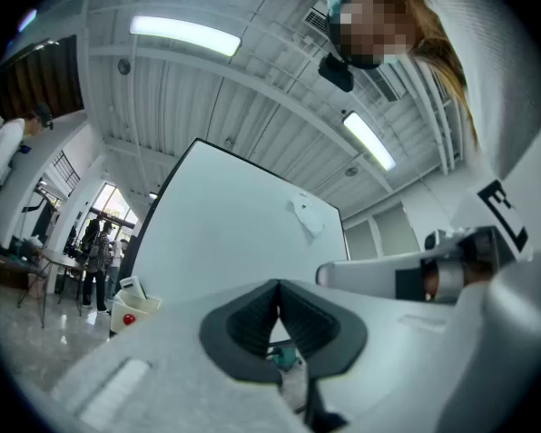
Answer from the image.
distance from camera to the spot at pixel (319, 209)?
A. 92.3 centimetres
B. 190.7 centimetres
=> A.
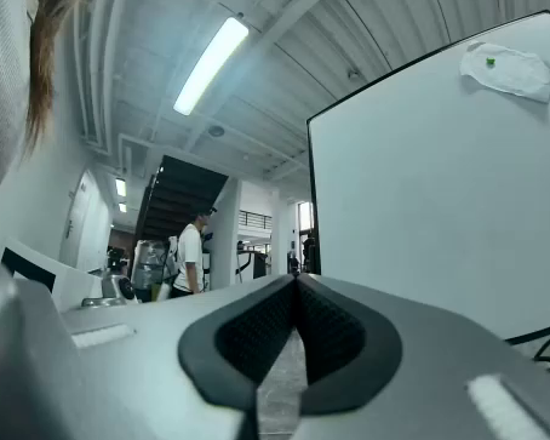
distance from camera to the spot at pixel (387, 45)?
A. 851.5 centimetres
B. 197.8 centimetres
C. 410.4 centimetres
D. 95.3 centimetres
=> D.
